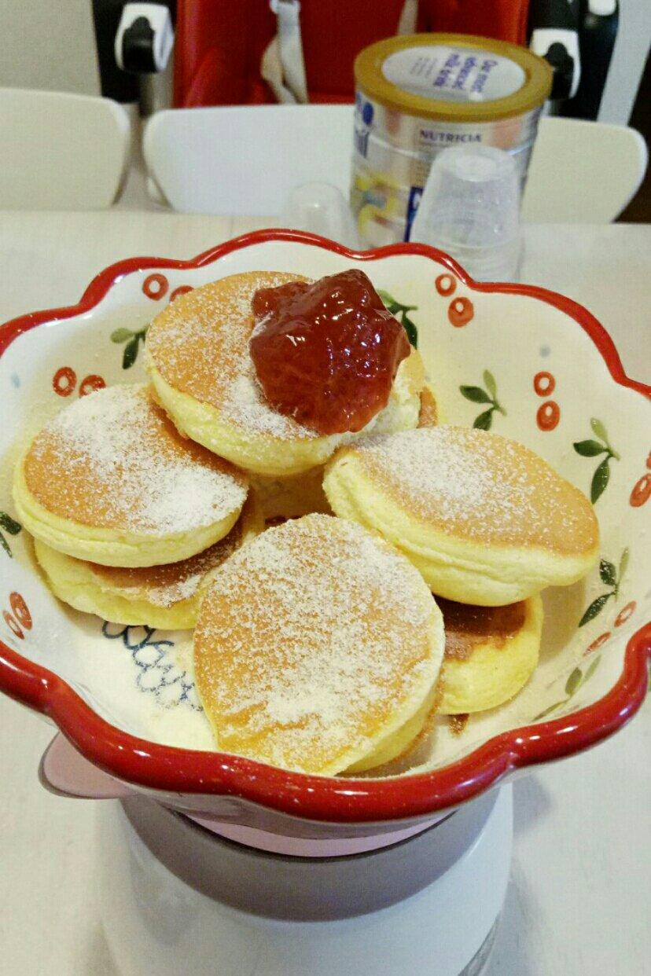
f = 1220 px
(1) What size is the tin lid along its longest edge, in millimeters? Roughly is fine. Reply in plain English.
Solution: Best guess, 111 millimeters.
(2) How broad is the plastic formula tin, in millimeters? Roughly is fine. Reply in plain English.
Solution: Around 124 millimeters across.
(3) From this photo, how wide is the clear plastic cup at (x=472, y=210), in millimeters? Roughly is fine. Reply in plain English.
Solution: Around 75 millimeters, I'd say.
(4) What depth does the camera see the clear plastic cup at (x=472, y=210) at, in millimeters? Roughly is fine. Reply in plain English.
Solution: The depth is 658 millimeters.
